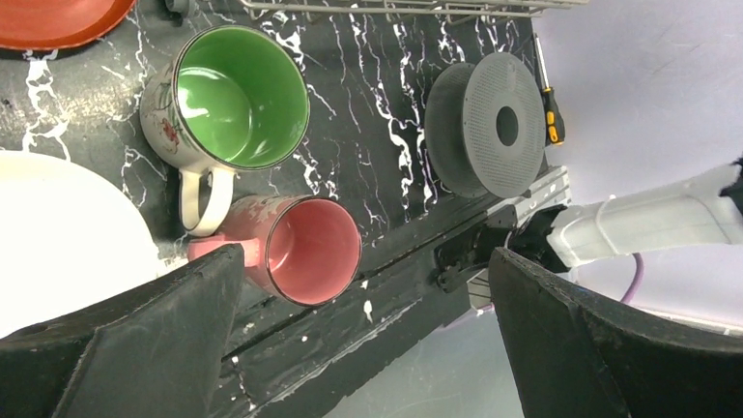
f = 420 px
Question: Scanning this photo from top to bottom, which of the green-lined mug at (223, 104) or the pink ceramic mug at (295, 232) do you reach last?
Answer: The pink ceramic mug.

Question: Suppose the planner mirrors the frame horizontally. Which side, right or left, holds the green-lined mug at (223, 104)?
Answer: Right.

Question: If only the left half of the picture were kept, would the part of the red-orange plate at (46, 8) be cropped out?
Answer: No.

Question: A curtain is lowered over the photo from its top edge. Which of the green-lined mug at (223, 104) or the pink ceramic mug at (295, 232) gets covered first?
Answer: The green-lined mug.

